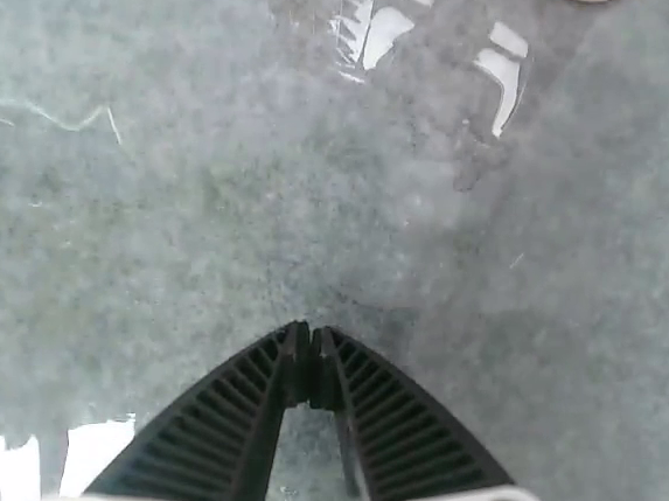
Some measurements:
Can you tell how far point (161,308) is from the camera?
About 13.7cm.
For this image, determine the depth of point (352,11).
About 14.6cm.
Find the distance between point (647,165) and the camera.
About 14.1cm.
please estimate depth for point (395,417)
About 9.7cm.
